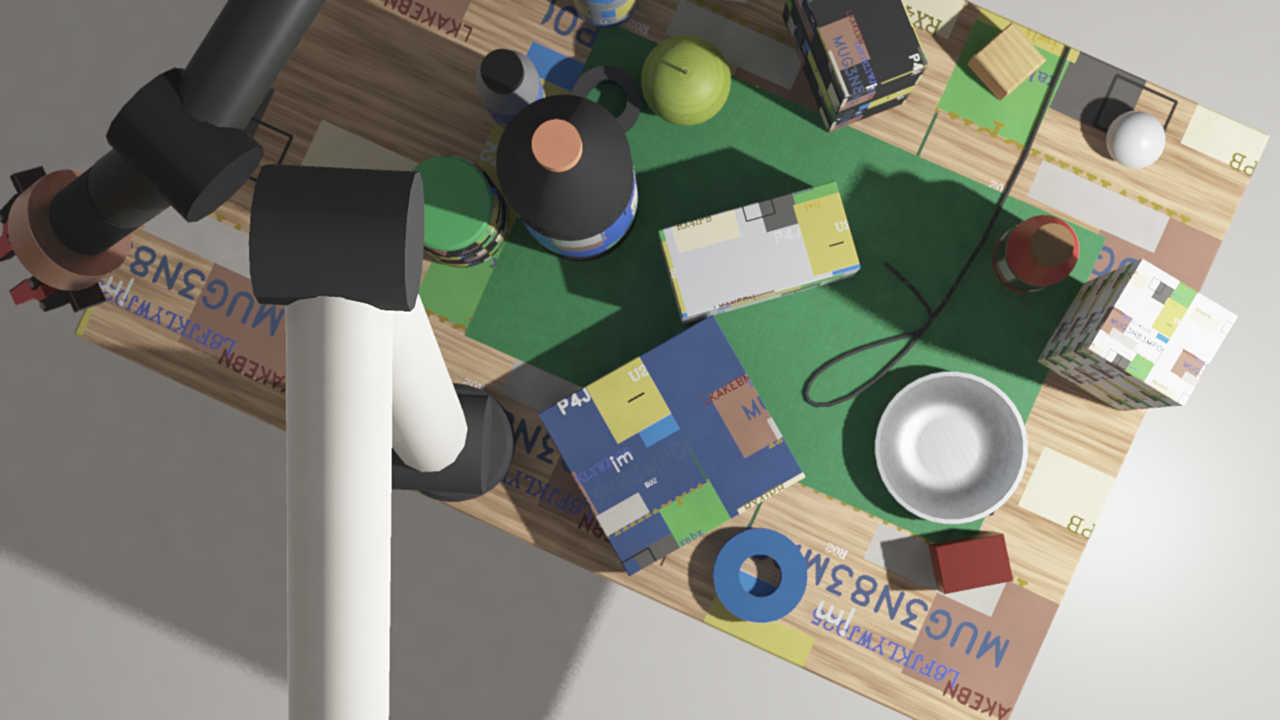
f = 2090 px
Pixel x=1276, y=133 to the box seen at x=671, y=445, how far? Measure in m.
~0.98 m.
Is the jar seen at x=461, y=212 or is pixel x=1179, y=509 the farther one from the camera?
Pixel x=1179, y=509.
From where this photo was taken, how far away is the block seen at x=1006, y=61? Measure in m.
~1.55 m.
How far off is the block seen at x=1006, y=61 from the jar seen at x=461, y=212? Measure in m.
~0.42 m.
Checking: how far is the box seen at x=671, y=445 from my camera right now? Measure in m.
~1.53 m.
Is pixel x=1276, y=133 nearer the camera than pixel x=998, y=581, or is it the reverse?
Pixel x=998, y=581.
